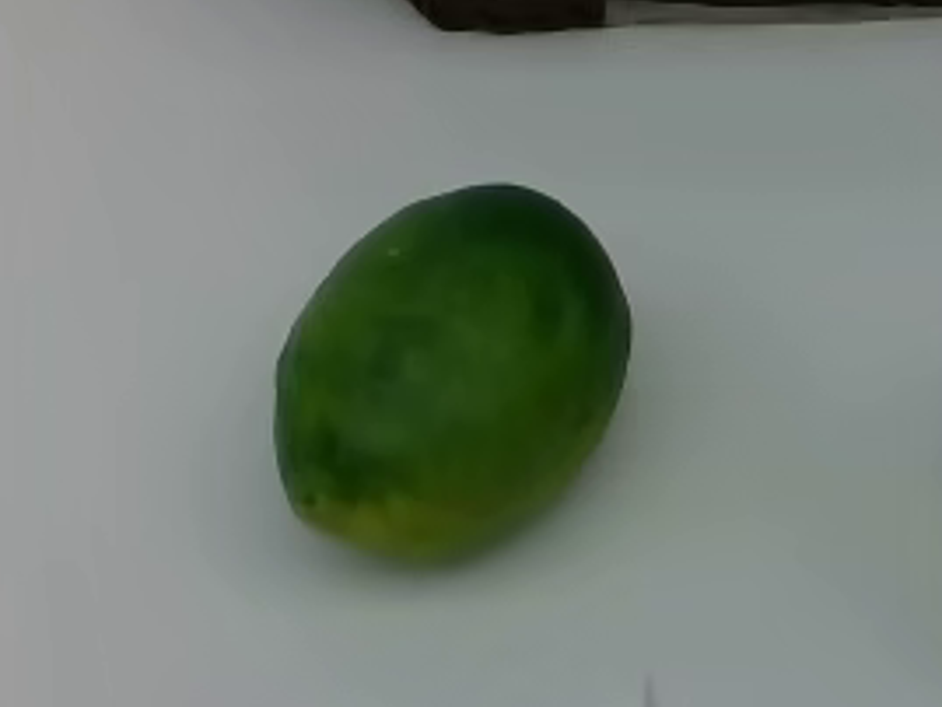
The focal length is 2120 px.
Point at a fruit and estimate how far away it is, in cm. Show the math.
Position in the image: (453, 372)
Edge pixels: (336, 540), (567, 210)
Apparent span = √((567 − 336)² + (540 − 210)²) = 403 px
Actual span ≈ 8.1 cm
Depth = focal length × actual span / apparent span = 2120 × 8.1 / 403 = 42.6 cm
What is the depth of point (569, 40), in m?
0.534
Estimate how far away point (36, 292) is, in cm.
47.7
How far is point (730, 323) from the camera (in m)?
0.485
